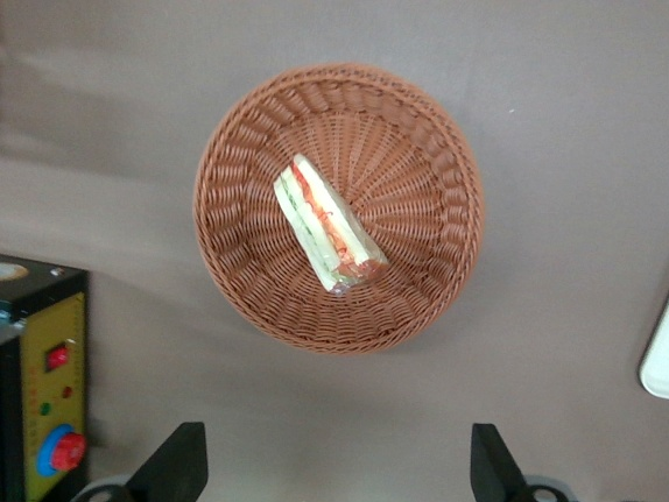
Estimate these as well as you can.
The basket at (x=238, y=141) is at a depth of 45.6 cm.
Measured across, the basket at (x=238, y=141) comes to 29.1 cm.
